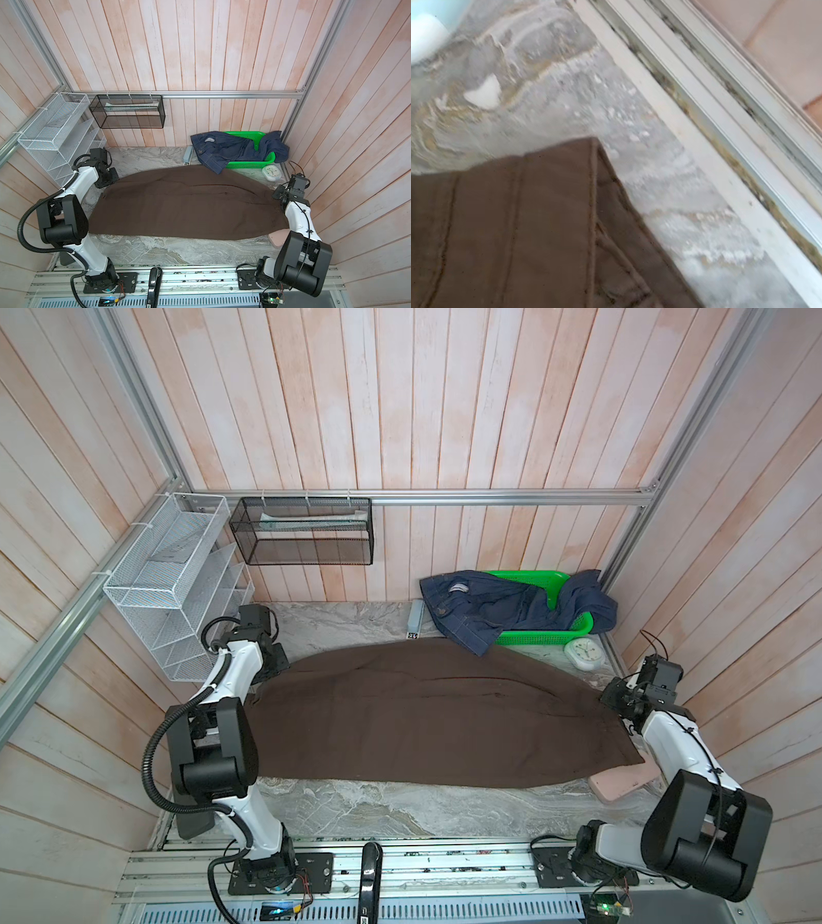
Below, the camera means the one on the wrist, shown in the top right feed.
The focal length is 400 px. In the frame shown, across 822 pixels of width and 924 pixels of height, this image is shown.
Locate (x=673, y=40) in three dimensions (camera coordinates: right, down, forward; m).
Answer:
(0.035, -0.071, 0.278)

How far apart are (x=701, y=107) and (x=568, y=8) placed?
0.300ft

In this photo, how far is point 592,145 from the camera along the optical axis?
7.64 inches

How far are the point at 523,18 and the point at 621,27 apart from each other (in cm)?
6.3

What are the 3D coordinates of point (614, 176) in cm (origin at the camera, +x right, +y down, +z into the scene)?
(-0.3, 1.0, 20.2)

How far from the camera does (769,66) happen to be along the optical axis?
0.274m

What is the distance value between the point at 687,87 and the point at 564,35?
75 mm

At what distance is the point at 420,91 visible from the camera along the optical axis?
0.211 metres

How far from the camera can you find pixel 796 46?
246 millimetres

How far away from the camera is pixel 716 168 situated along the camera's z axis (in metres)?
0.225

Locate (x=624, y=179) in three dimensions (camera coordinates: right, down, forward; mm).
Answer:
(2, 12, 211)

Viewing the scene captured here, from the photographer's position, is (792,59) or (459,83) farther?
(792,59)

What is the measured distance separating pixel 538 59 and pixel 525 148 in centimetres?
4.9

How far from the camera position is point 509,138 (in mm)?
210

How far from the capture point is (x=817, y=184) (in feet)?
0.871

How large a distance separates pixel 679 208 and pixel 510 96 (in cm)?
10.3

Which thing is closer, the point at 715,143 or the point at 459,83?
the point at 459,83

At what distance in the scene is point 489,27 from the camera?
0.723 ft

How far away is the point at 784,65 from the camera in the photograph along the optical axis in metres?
0.263

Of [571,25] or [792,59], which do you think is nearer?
[571,25]

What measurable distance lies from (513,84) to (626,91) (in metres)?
0.062
